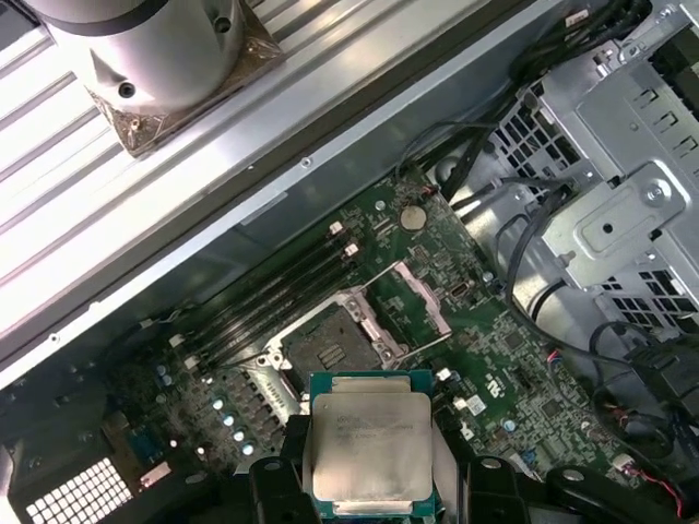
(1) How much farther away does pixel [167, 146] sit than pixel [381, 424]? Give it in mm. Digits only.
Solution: 221
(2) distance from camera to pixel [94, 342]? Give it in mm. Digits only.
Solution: 258
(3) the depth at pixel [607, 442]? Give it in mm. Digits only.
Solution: 326
